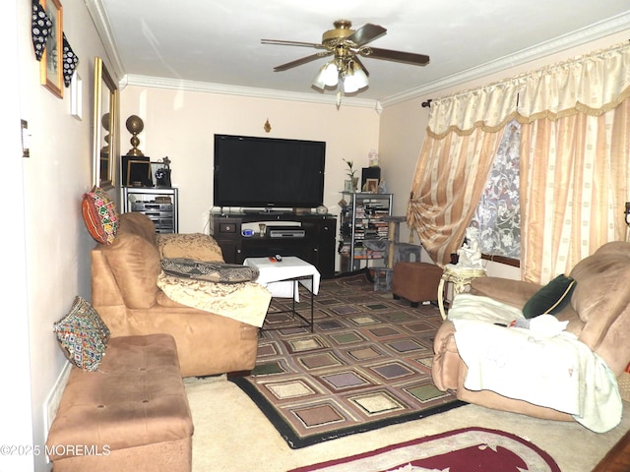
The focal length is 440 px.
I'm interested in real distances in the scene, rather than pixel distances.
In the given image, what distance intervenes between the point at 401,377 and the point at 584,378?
112 cm

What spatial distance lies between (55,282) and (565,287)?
285cm

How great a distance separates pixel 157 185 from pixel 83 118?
2.51 m

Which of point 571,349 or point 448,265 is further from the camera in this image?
point 448,265

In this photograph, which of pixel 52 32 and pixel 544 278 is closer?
pixel 52 32

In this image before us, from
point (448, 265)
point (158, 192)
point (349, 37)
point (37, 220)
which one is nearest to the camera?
point (37, 220)

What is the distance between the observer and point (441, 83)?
4.88m

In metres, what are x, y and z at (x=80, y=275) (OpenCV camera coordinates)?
(-1.42, 0.24, 2.65)

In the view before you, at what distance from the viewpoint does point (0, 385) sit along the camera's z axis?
1.58 metres

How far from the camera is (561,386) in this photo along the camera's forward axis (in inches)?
91.4

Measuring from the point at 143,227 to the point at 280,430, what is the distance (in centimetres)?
200

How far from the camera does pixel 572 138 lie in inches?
134

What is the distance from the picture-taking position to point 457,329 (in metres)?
2.59

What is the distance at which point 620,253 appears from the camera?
108 inches

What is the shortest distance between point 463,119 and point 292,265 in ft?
7.89

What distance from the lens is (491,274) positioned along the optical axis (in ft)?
14.4

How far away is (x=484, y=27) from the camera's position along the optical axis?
3.29 m

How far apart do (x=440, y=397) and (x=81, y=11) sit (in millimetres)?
3320

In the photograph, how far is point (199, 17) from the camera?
3.22m

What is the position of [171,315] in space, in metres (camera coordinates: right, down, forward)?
(-0.87, 0.48, 2.68)

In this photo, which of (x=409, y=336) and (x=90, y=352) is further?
(x=409, y=336)

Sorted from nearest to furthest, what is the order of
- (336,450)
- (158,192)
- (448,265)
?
(336,450) → (448,265) → (158,192)

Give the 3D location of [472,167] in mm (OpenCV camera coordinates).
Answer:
(1558, -675, 4336)
